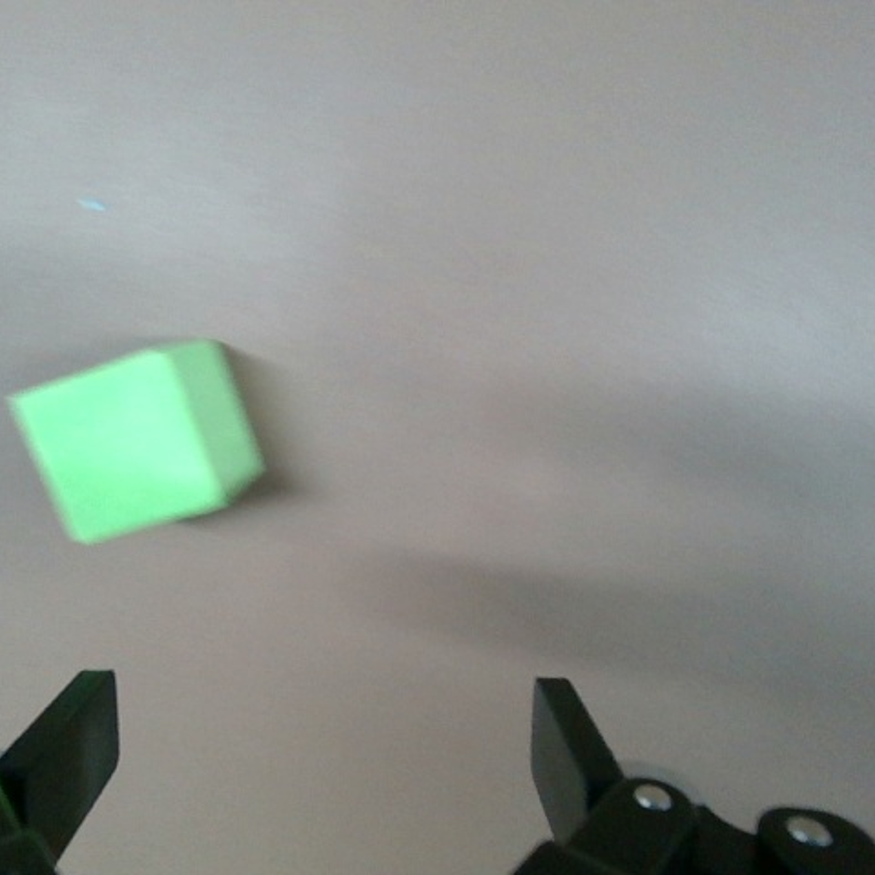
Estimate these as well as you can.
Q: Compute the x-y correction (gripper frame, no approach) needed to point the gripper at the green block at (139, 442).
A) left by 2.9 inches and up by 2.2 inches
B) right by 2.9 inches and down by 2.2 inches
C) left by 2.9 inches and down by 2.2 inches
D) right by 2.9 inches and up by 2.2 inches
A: A)
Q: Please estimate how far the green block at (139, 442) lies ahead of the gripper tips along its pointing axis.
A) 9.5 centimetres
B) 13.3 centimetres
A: A)
